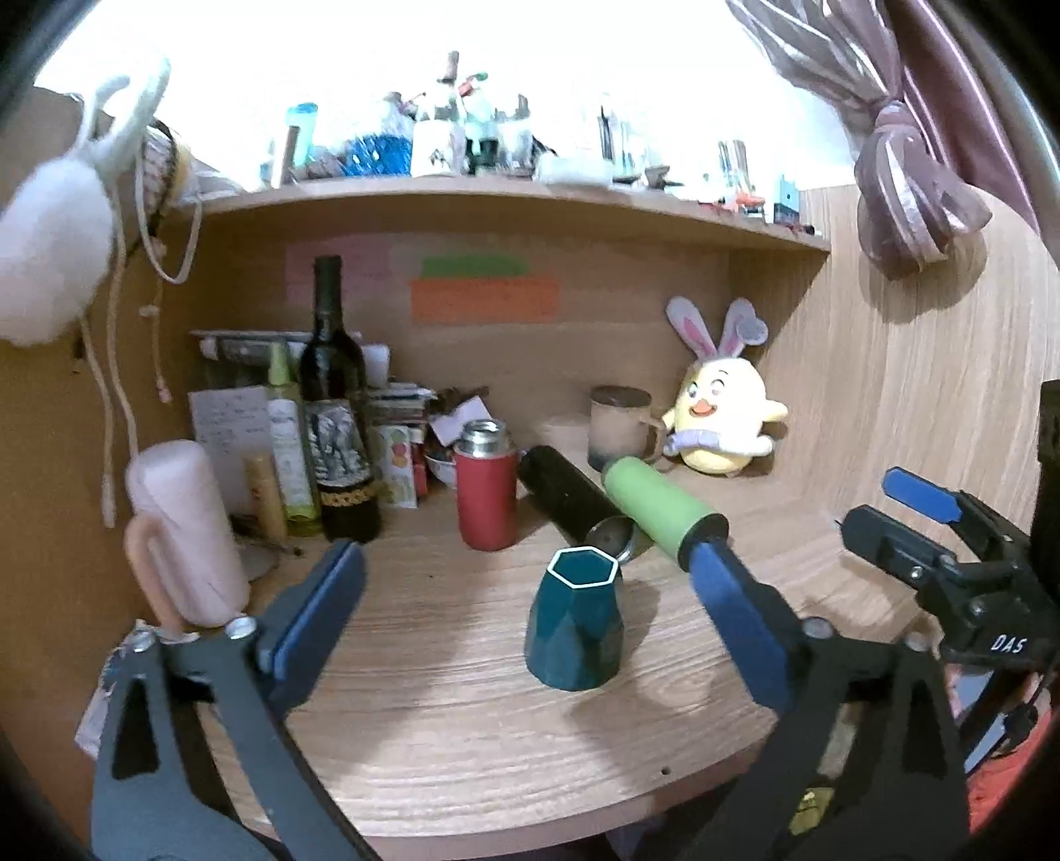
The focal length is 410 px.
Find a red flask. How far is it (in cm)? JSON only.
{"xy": [483, 450], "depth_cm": 37.6}
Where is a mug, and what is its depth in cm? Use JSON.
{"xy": [620, 414], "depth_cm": 54.3}
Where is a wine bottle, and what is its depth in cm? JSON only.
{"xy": [332, 363], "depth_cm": 34.4}
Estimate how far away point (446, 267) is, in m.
0.513
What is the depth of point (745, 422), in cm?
51.7
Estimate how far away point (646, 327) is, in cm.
60.9
